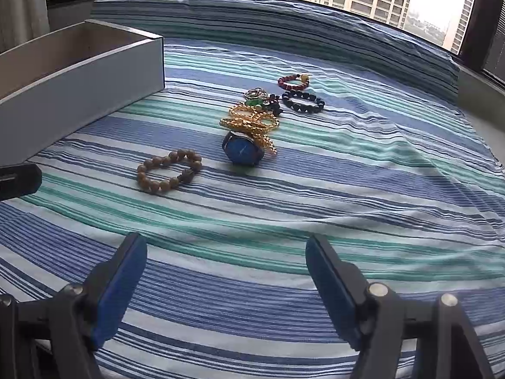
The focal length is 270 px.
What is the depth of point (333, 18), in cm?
60.7
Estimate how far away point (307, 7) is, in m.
0.637
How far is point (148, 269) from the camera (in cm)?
22.2
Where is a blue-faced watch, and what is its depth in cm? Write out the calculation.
Location: (243, 148)
Edges: (224, 139), (258, 163)
Size in pixels = √((258 − 224)² + (163 − 139)²) = 42 px
True size ≈ 5.1 cm
Distance from the camera = focal length × true size / size in pixels = 270 × 5.1 / 42 = 32.8 cm
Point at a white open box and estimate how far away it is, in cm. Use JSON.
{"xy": [56, 97], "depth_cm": 30.6}
